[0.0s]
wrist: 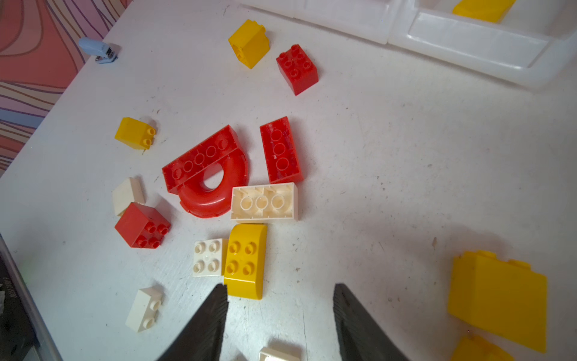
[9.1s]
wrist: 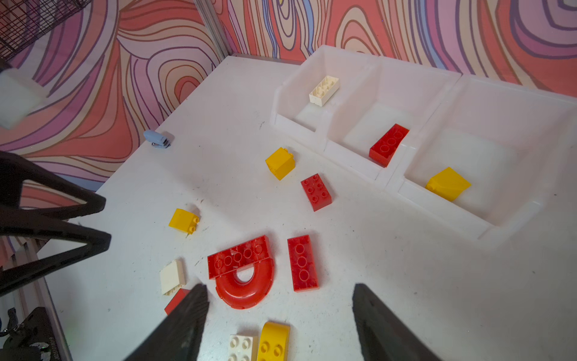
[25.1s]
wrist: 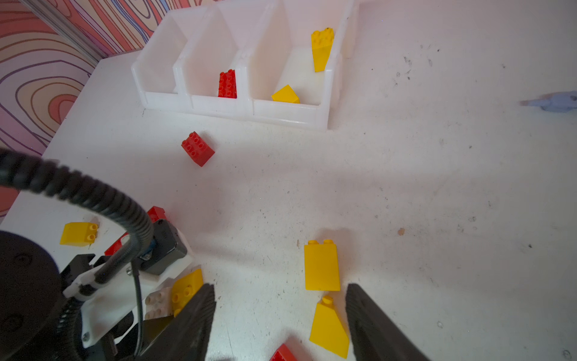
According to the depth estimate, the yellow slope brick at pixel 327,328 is 18.1 cm from the camera.
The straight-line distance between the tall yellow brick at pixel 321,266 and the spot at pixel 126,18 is 73.1 cm.
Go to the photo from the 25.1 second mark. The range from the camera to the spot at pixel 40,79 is 54.8 cm.
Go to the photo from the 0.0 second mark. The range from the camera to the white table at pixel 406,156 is 19.0 cm.
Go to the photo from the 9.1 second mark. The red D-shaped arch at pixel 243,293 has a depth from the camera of 28.5 cm.
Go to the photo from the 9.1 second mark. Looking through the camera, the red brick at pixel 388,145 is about 32.3 cm away.
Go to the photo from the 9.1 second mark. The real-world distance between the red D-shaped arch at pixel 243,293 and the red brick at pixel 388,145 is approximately 30.4 cm.
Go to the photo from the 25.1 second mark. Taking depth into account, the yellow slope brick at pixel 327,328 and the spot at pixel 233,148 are 25.4 cm apart.
